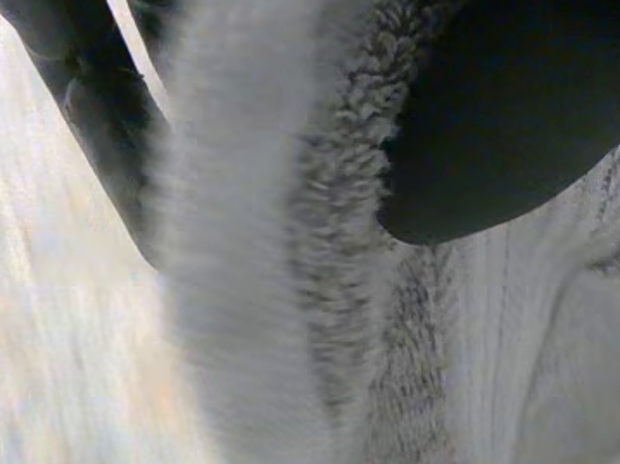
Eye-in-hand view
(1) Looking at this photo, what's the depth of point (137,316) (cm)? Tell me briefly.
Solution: Depth: 53.3 centimetres.
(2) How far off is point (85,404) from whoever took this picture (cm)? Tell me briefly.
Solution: That's 51.9 centimetres.
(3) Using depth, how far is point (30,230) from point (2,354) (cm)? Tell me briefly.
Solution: Approximately 9.9 centimetres.
